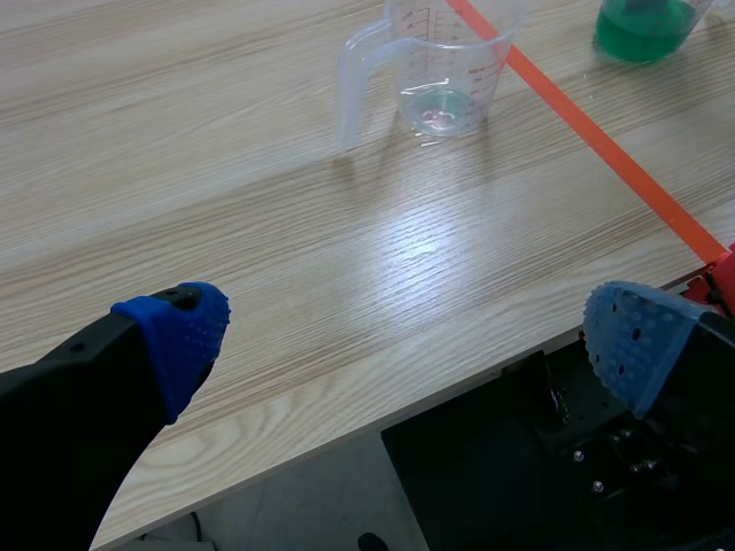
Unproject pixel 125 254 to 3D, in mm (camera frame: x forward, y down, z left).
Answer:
(315, -21, 172)

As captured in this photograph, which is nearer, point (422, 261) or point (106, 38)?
point (422, 261)

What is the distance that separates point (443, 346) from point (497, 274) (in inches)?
2.46

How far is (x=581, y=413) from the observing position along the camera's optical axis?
456mm

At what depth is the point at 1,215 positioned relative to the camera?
0.34m

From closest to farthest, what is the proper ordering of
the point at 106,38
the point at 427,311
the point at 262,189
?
the point at 427,311 < the point at 262,189 < the point at 106,38

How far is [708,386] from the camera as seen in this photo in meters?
0.08

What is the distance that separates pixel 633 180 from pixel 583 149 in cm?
4.3

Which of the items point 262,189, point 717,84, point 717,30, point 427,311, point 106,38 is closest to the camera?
point 427,311

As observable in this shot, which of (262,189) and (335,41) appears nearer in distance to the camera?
(262,189)

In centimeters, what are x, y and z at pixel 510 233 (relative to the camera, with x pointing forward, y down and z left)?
(31.0, -3.5, -9.5)

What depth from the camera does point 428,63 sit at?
0.30 m

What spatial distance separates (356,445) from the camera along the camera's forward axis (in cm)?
90.2

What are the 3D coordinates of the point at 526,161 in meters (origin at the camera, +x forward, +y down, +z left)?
(0.342, -0.094, -0.118)

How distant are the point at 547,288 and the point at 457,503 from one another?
0.865ft

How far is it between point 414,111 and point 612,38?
0.20 meters

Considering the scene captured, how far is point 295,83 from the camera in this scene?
401 millimetres

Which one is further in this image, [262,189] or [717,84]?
[717,84]

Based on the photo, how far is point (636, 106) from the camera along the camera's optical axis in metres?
0.37

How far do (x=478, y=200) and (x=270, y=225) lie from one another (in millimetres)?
150

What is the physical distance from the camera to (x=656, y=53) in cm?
38.0

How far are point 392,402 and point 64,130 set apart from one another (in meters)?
0.36

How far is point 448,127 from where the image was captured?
0.35m
